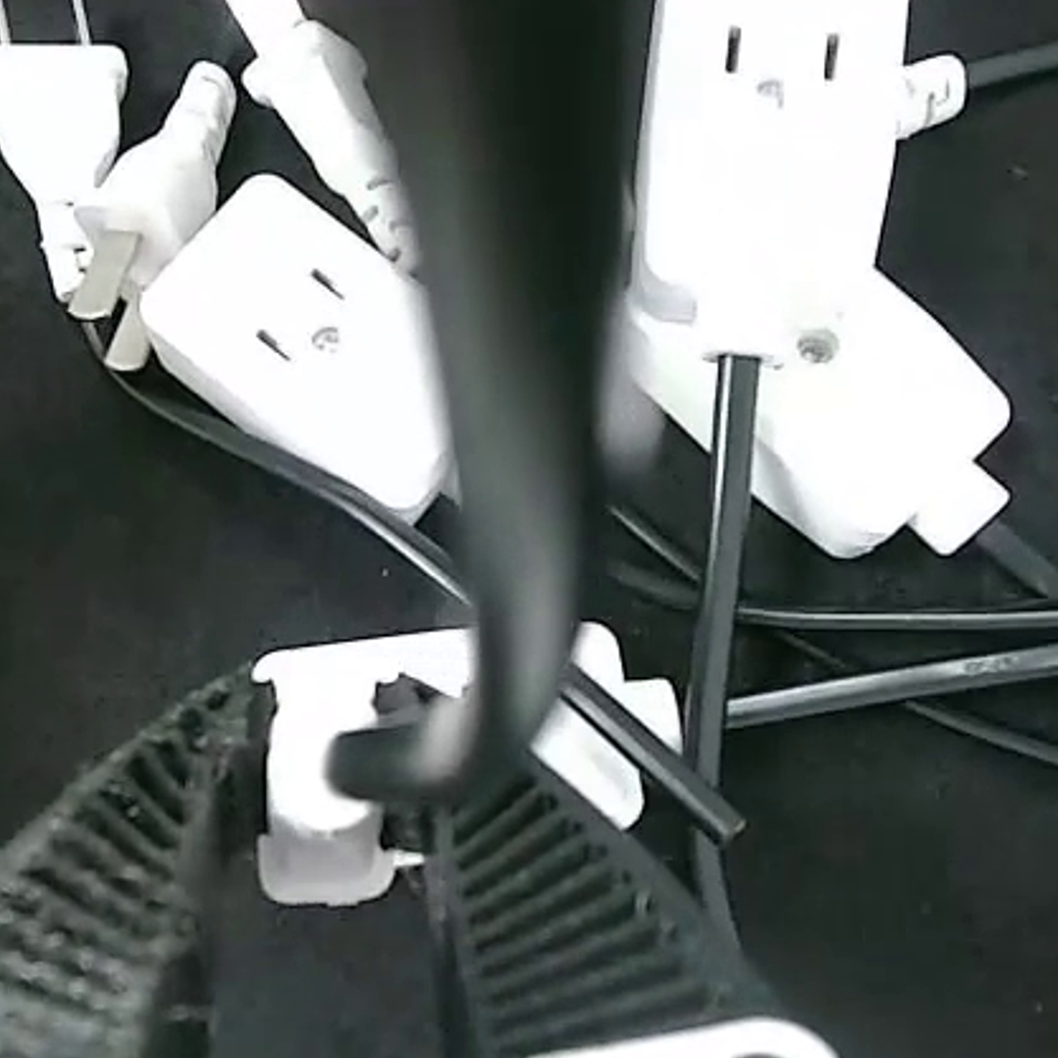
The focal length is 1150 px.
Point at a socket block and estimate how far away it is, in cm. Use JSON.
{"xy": [295, 323], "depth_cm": 16.5}
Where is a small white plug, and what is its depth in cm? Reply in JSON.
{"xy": [331, 752], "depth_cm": 12.1}
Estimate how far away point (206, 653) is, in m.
0.17
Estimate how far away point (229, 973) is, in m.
0.16
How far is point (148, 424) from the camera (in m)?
0.18
